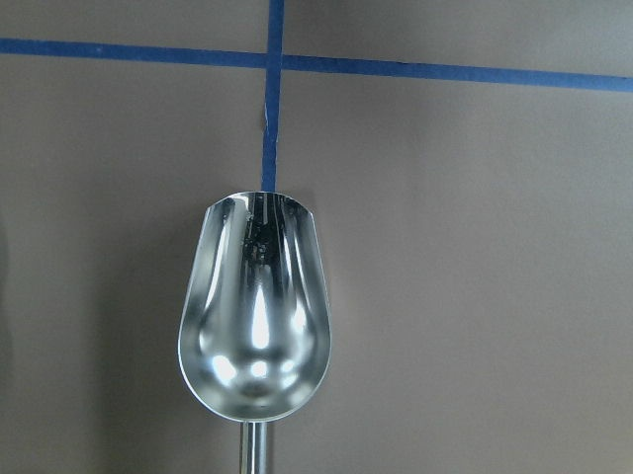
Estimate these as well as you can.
1. Range to the surface at column 381, row 315 in metres?
0.332 m
2. Range to the surface at column 299, row 285 in metres?
0.306 m
3. Range to the surface at column 239, row 151 in metres?
0.318 m
4. Range to the surface at column 574, row 309 in metres?
0.336 m
